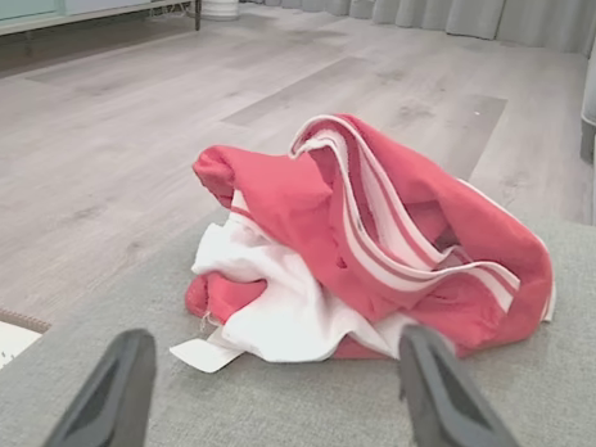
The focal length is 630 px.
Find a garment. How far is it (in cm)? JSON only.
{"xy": [360, 247], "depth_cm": 28.3}
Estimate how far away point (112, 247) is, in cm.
114.7
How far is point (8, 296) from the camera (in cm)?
99.2
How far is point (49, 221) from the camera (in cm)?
121.8
